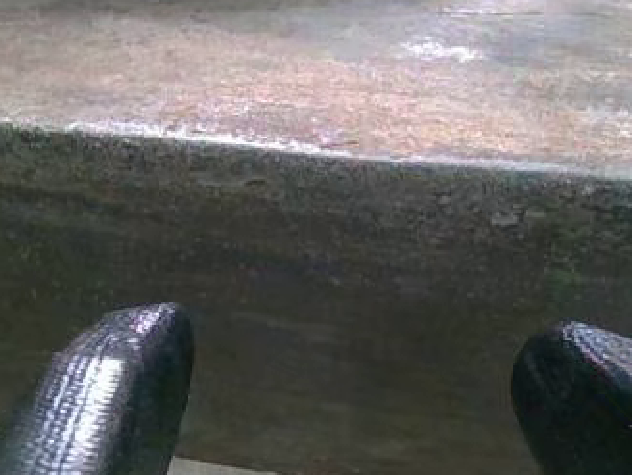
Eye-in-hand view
**camera to the point at (x=179, y=262) distance pls
(in mm) Number only.**
137

**What's the camera depth reading for the point at (x=194, y=270) (mm)? Number only.**
137

**What's the z-distance of the point at (x=87, y=212) from the camera (mm)? Number only.**
135

**What's the depth to the point at (x=121, y=299) (mm)? Number only.**
145

**For this image, determine the depth of the point at (x=150, y=91). (in mm) Number only.**
142

**What's the distance from my viewpoint to the point at (x=218, y=152) (mm)? Number only.**
125

**Please compute the straight-line distance between the point at (x=218, y=152) and the point at (x=121, y=299). (in mm) Number only.**
37

